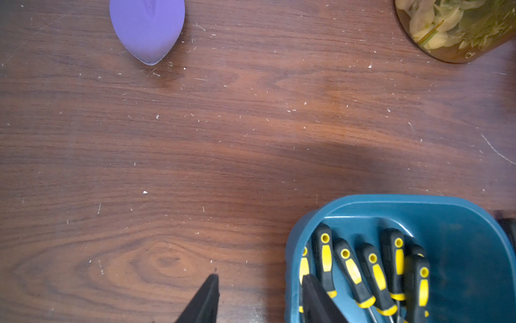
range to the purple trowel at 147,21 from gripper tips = 240 mm
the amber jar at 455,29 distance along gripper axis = 176 mm
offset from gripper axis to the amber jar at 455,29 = right by 210 mm and up by 130 mm
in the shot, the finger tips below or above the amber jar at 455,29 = below
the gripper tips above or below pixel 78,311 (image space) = above
